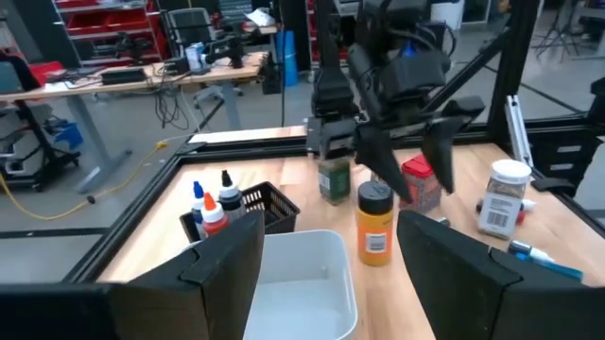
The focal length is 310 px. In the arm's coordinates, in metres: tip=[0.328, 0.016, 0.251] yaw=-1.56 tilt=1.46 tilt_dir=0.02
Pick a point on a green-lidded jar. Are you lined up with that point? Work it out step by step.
Green-lidded jar: at (335, 168)
Going straight down, the gripper lands: below the image
Gap right in the image ~ 0.023 m
Gap up in the image ~ 0.366 m
Image right, in the arm's axes = (cos(yaw), sin(yaw)) = (cos(-1.56), sin(-1.56)) = (0.011, -1.000)
Image up, in the arm's axes = (-sin(yaw), cos(yaw)) = (1.000, 0.011)
Move = gap right * image right + gap up * image up = 0.023 * (0.011, -1.000) + 0.366 * (1.000, 0.011) = (0.366, -0.019) m
Target = tip + move = (0.328, 0.016) + (0.366, -0.019) = (0.694, -0.003) m
Length of the move = sqrt(0.366**2 + (-0.019)**2) = 0.366 m
Lined up (within 0.02 m)? 0.366 >= 0.02, so no
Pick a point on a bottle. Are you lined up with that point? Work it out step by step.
Bottle: at (374, 193)
Going straight down, the gripper lands: below the image
Gap right in the image ~ 0.062 m
Gap up in the image ~ 0.231 m
Image right, in the arm's axes = (cos(yaw), sin(yaw)) = (cos(-1.56), sin(-1.56)) = (0.011, -1.000)
Image up, in the arm's axes = (-sin(yaw), cos(yaw)) = (1.000, 0.011)
Move = gap right * image right + gap up * image up = 0.062 * (0.011, -1.000) + 0.231 * (1.000, 0.011) = (0.232, -0.059) m
Target = tip + move = (0.328, 0.016) + (0.232, -0.059) = (0.560, -0.043) m
Length of the move = sqrt(0.232**2 + (-0.059)**2) = 0.239 m
Lined up (within 0.02 m)? 0.239 >= 0.02, so no
